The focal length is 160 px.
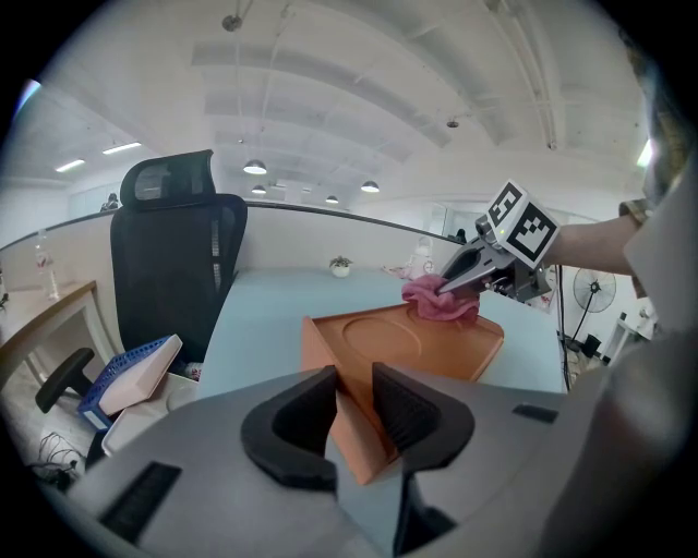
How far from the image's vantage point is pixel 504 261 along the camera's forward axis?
154mm

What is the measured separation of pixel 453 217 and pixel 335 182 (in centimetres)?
407.2

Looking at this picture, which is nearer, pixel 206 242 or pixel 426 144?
pixel 206 242

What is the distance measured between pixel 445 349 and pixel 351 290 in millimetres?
371

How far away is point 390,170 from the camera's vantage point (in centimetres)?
439.0

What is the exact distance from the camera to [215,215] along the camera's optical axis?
1.202ft

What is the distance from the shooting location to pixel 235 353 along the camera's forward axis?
197 mm

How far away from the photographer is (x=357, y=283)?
576 mm

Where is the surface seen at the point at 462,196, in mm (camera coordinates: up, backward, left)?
(1972, -3145, -2575)

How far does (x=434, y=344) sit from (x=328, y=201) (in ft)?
19.83

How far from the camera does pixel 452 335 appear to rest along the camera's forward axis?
0.588 ft

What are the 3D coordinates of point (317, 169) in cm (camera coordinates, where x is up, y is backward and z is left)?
(353.7, -454.1, 107.3)

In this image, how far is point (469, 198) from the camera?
120.29 inches

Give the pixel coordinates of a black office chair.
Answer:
(176, 252)

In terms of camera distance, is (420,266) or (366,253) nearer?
(420,266)

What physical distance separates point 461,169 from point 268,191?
573.4 centimetres

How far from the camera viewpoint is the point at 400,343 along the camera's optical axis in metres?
0.16

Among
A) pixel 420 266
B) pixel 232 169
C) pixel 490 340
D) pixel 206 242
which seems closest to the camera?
pixel 490 340
